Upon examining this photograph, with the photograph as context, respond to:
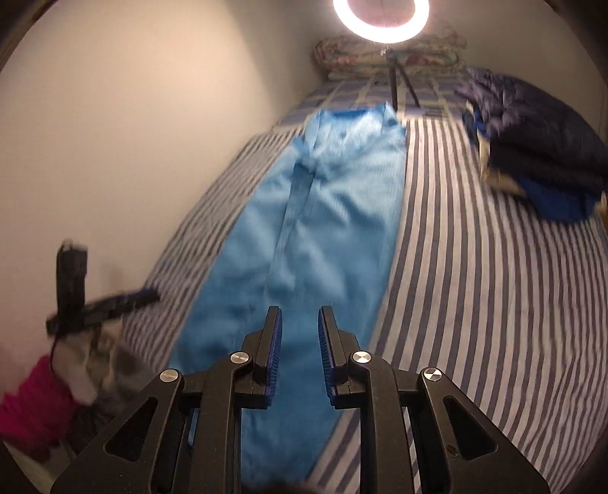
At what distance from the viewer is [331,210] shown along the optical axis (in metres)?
0.36

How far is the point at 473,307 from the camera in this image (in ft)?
0.70

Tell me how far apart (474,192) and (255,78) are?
0.77 meters

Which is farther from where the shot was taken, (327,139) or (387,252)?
(327,139)

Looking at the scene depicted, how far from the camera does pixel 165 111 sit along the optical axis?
0.43m

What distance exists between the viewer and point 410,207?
1.071 ft

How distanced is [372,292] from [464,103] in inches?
28.84

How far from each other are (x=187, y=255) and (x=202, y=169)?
0.27 meters

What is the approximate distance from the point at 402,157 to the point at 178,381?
18.19 inches

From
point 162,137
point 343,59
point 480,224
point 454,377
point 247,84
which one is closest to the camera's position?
point 454,377

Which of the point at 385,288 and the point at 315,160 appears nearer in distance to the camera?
the point at 385,288

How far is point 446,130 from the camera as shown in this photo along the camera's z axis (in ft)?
1.37

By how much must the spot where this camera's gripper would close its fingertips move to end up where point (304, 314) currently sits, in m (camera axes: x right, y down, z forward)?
(0.004, 0.042, 0.157)

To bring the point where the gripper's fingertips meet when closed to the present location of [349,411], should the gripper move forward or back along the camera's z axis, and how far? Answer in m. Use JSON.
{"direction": "forward", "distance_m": 0.071}

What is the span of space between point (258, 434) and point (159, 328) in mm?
271

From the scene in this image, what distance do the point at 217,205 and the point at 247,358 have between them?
49.8cm

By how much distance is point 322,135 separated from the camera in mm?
520

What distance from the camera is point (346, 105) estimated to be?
679 mm

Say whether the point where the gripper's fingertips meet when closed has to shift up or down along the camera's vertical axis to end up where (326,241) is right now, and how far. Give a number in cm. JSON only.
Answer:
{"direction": "up", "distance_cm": 5.3}

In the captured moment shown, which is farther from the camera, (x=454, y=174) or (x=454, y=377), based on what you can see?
(x=454, y=174)

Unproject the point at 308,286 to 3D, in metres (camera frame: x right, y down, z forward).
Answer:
(0.010, 0.043, 0.300)

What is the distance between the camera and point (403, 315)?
0.796 feet

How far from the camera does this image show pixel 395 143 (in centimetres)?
40.3

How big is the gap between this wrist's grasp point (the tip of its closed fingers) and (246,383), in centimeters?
6.3

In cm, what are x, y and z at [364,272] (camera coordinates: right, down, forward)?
(8.1, 2.5, 28.8)

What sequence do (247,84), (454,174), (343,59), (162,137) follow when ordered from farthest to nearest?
(343,59)
(247,84)
(162,137)
(454,174)

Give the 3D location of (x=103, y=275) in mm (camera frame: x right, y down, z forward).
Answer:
(-431, 49, 372)
